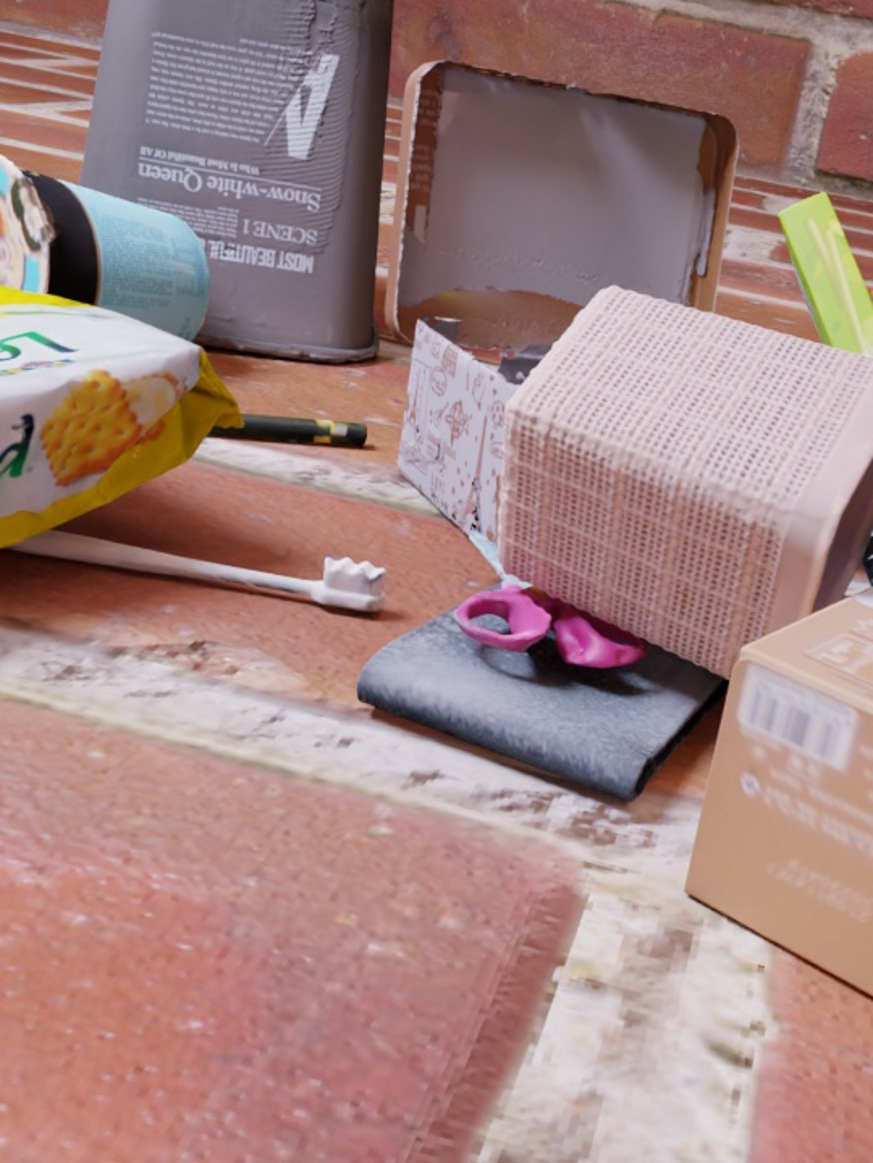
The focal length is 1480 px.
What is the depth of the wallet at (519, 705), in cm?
50.4
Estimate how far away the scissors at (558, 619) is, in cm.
53.8
